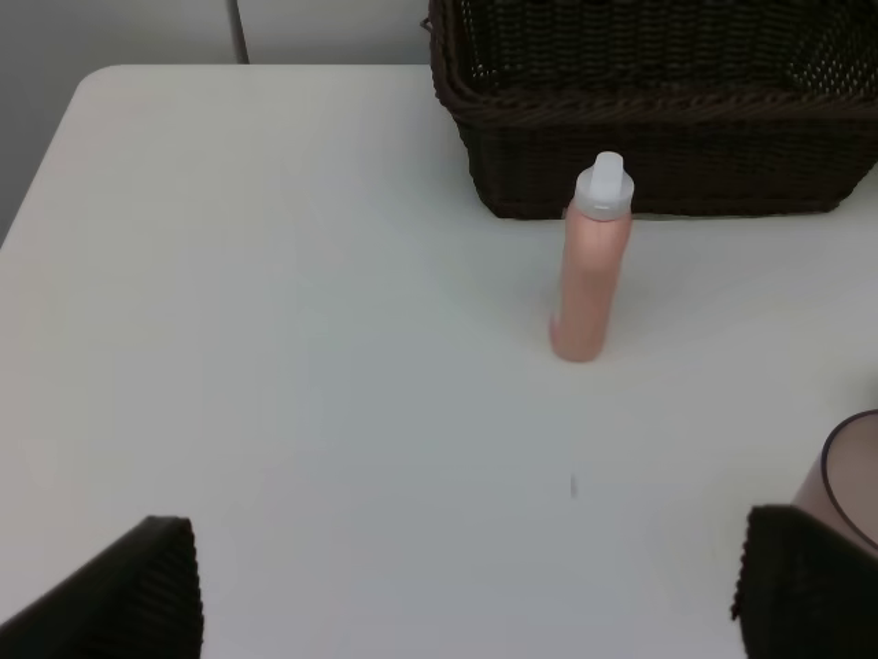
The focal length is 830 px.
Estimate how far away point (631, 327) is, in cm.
48.4
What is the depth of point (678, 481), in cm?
41.7
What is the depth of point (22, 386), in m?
0.454
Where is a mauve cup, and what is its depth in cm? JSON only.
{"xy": [840, 488], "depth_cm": 32.4}
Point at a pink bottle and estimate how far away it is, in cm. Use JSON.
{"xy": [598, 213], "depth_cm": 39.3}
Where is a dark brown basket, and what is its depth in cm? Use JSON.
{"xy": [736, 106], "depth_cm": 45.7}
